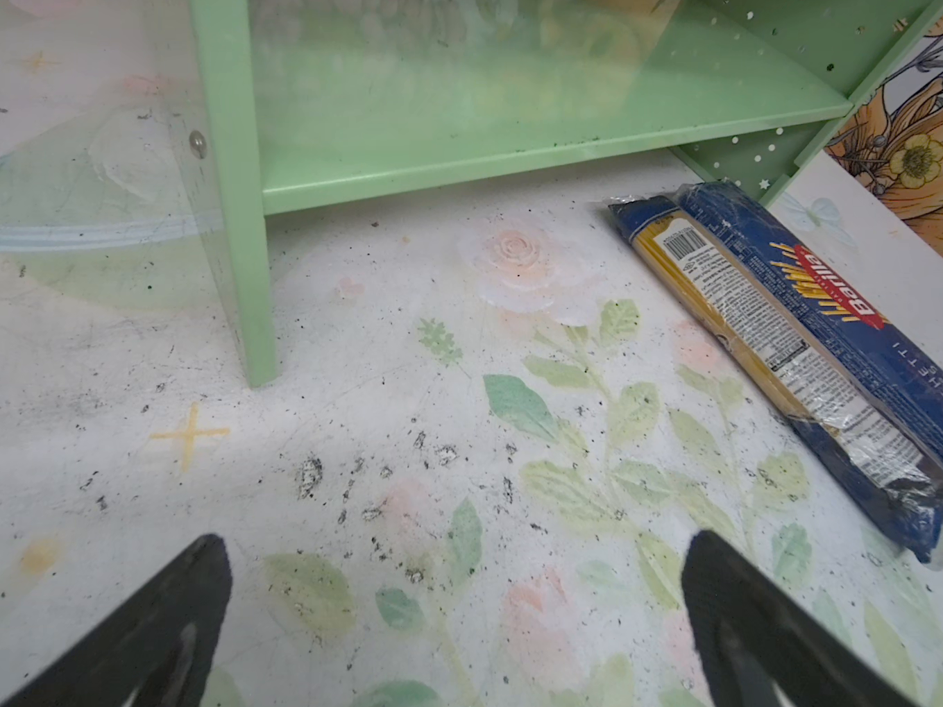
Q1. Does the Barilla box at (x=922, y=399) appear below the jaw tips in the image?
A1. No

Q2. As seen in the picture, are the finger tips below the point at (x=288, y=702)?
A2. No

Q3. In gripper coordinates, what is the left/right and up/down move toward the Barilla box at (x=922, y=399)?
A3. Right: 12.9 inches; down: 4.7 inches

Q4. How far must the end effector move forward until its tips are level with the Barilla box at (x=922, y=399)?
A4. Around 7.7 inches

